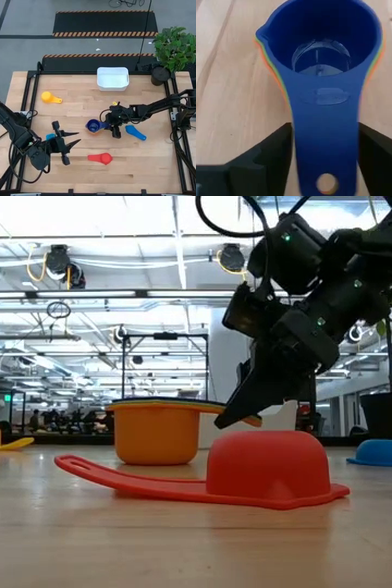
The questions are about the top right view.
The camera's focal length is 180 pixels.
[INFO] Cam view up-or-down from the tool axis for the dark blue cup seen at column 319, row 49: up
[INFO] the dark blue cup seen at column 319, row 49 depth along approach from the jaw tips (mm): 61
